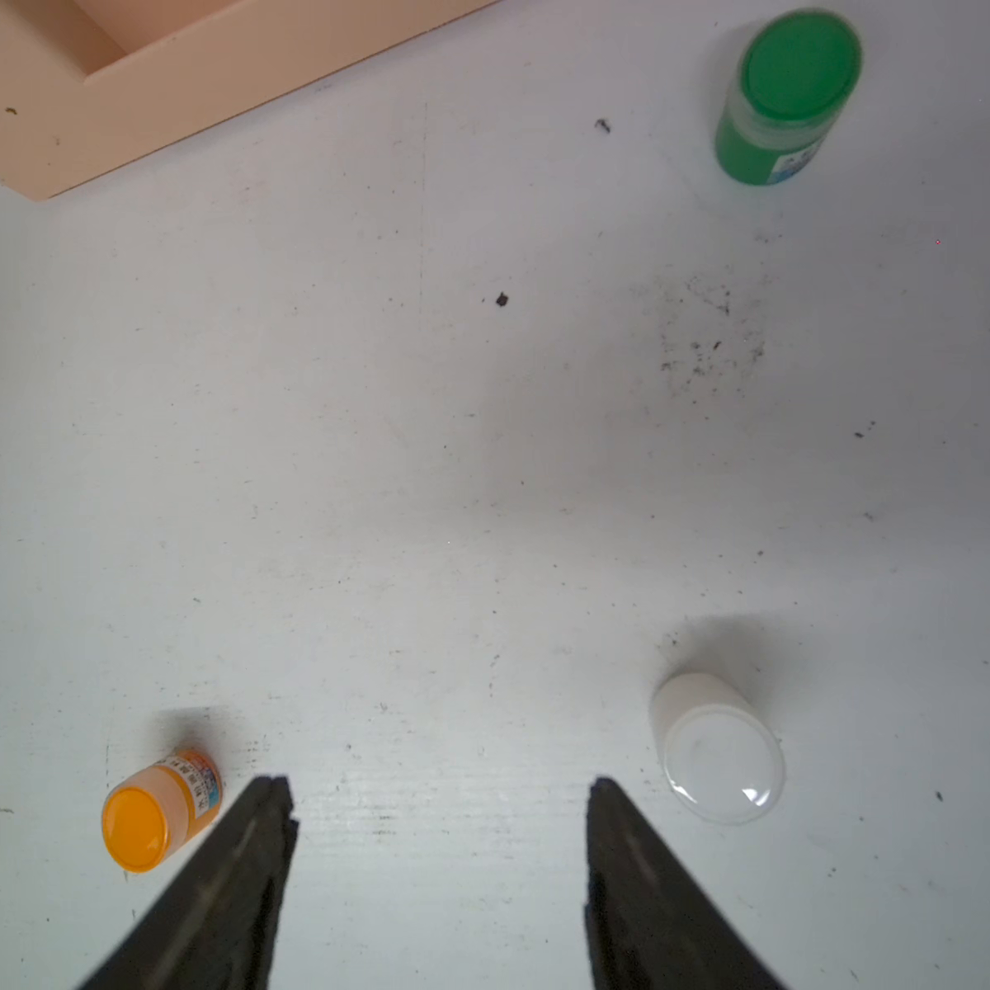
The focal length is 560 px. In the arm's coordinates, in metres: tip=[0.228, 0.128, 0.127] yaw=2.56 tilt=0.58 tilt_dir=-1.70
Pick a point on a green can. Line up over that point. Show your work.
Green can: at (793, 84)
Going straight down, the gripper lands at: (512, 650)
Gap right in the image ~ 0.087 m
Gap up in the image ~ 0.168 m
Image right, in the arm's axes = (cos(yaw), sin(yaw)) = (cos(2.56), sin(2.56)) = (-0.836, 0.549)
Image up, in the arm's axes = (-sin(yaw), cos(yaw)) = (-0.549, -0.836)
Move = gap right * image right + gap up * image up = 0.087 * (-0.836, 0.549) + 0.168 * (-0.549, -0.836) = (-0.165, -0.093) m
Target = tip + move = (0.228, 0.128) + (-0.165, -0.093) = (0.063, 0.035) m
Length of the move = sqrt((-0.165)**2 + (-0.093)**2) = 0.189 m
Already lined up (within 0.02 m)? 0.189 >= 0.02, so no
